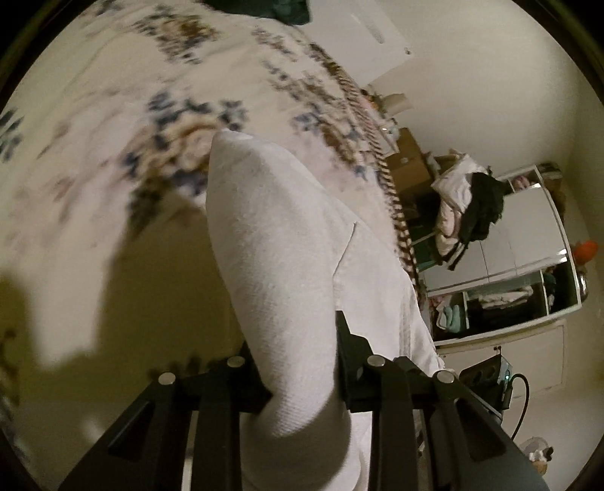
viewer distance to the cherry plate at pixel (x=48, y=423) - Can't see any cherry plate
